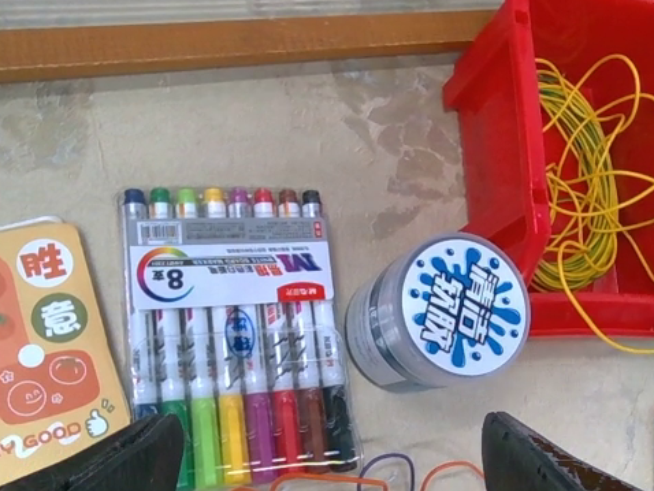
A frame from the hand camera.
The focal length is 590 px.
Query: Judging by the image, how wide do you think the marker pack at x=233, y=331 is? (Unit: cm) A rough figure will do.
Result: 9 cm
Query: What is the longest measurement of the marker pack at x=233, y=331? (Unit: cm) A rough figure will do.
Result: 14 cm
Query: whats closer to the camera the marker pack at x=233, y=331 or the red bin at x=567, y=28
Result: the marker pack
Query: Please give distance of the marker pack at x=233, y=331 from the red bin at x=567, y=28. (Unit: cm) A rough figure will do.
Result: 24 cm
